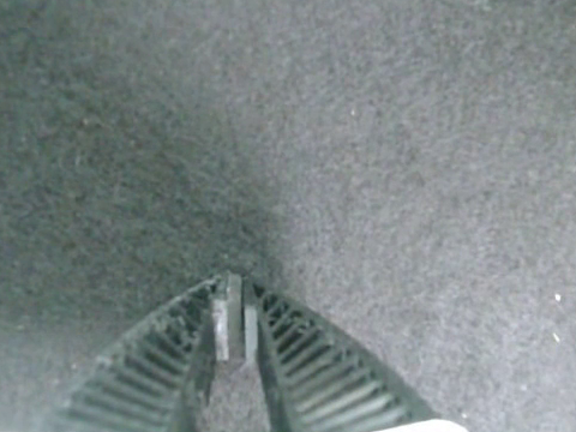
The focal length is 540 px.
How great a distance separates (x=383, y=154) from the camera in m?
0.132

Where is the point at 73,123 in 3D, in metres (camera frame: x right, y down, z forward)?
(-0.050, -0.022, 0.125)

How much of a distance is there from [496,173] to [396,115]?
0.093ft

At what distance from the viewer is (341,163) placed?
13.1 cm

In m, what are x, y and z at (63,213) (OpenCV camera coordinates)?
(-0.054, -0.001, 0.128)

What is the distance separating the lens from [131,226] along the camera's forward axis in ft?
0.427

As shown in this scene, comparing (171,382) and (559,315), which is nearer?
(171,382)

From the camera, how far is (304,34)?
125mm

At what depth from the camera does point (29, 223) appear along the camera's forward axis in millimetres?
128

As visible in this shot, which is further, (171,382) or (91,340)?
(91,340)

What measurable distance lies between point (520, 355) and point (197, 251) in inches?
3.33

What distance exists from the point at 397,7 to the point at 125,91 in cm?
6.6

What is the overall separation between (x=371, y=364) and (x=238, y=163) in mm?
56

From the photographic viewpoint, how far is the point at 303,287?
0.447 ft

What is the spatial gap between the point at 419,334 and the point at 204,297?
0.184 ft

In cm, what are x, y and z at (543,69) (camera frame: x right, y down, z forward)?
(6.1, -3.5, 13.2)

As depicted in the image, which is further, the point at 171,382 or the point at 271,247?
the point at 271,247

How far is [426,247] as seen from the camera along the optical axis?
0.136 meters

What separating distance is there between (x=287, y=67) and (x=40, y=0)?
0.191 ft

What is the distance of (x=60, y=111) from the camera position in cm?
12.4

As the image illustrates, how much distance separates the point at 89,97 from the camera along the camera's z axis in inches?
4.89
